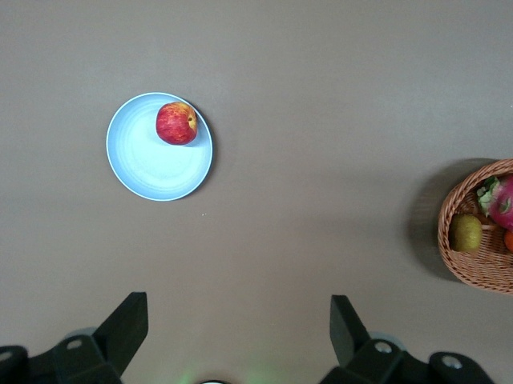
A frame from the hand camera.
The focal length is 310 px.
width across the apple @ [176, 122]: 69 mm.
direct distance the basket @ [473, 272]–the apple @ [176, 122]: 607 mm.
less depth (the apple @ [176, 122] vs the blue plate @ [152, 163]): The apple.
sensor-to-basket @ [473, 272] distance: 583 mm.
